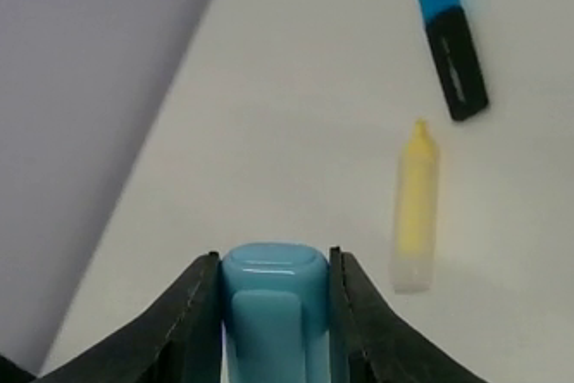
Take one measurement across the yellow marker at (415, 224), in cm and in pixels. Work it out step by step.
Actual span: about 10.4 cm
Endpoints: (411, 291), (422, 119)
Span in pixels = sqrt((422 - 411)^2 + (291 - 119)^2) = 172 px
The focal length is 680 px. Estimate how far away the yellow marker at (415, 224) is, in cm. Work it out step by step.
Distance = focal length * actual span / span in pixels = 680 * 10.4 / 172 = 41.1 cm
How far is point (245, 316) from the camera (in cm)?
13.4
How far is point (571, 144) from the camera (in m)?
0.340
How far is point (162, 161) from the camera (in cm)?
60.3
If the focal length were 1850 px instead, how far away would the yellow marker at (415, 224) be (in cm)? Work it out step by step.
Distance = focal length * actual span / span in pixels = 1850 * 10.4 / 172 = 111.9 cm
